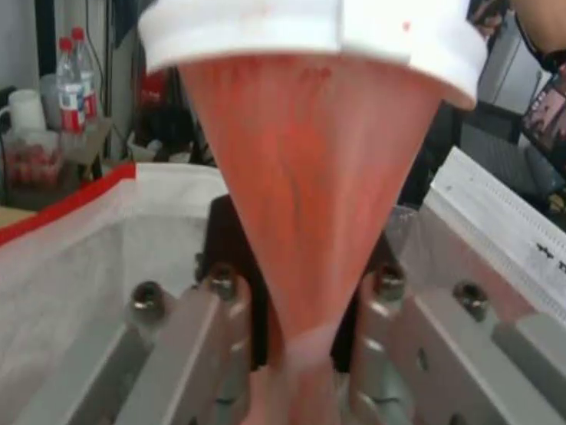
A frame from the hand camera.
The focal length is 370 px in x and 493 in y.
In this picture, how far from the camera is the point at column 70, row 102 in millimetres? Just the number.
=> 961
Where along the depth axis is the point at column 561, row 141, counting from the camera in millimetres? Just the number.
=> 949
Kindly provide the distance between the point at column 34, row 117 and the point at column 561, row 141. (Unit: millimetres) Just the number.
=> 1317
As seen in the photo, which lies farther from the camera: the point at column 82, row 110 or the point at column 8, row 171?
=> point at column 82, row 110
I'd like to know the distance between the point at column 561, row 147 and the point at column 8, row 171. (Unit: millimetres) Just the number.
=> 1310
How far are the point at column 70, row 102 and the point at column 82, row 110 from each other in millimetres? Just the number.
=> 38
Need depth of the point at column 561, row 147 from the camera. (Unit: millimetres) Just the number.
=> 941
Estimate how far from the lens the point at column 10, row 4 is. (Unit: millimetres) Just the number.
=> 899
